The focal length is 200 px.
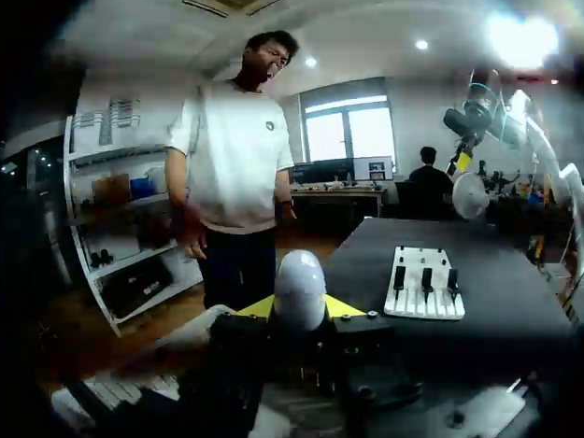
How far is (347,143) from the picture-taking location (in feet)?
10.09

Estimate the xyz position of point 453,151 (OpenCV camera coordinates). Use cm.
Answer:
(239.1, -102.4, 206.4)

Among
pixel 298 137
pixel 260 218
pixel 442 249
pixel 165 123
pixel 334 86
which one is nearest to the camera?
pixel 442 249

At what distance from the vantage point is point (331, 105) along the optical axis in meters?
2.97

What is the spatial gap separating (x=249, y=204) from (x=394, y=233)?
0.55 meters

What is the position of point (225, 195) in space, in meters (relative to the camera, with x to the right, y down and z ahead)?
(-0.219, -0.077, 0.622)

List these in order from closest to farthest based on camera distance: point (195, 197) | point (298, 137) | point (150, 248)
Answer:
point (195, 197) → point (150, 248) → point (298, 137)

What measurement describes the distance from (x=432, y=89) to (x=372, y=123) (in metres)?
1.25

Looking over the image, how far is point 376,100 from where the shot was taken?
2.53m

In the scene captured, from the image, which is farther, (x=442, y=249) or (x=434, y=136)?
(x=434, y=136)

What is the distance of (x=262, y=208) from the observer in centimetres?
73.7

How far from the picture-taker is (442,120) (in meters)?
2.03

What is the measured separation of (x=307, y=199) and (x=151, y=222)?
2586 millimetres

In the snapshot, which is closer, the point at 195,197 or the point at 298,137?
the point at 195,197

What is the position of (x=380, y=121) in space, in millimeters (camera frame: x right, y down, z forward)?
(1412, -1575, 2659)

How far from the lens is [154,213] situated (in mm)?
1552

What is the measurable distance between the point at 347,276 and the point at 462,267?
315 millimetres

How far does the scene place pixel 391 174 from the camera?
94.67 inches

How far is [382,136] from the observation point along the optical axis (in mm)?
2724

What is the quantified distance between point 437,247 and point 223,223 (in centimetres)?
72.3

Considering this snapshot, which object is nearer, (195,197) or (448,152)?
(195,197)

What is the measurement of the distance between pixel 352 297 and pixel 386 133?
3.10m

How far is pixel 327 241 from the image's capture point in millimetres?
2804
